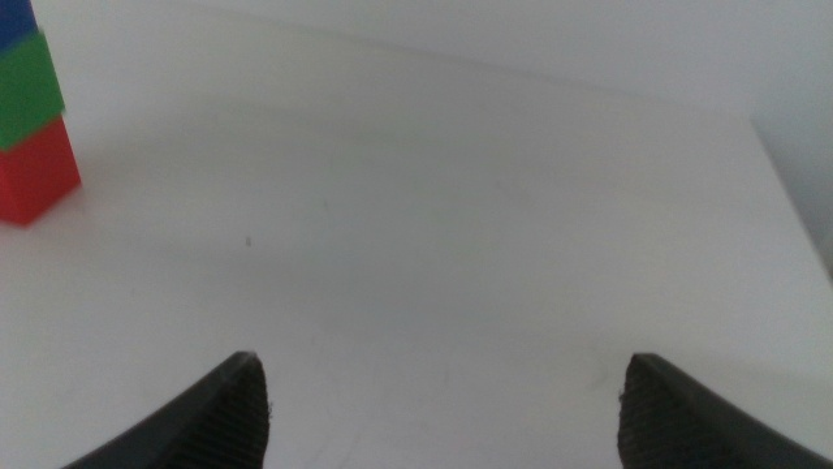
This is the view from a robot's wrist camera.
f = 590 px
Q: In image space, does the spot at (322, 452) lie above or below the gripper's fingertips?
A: Below.
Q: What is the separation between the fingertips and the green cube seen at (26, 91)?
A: 0.314 meters.
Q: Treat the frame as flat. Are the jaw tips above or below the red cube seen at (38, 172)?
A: Below.
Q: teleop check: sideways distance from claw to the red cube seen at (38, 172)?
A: Left by 0.227 meters.
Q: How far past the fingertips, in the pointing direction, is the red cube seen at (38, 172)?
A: 0.232 meters.
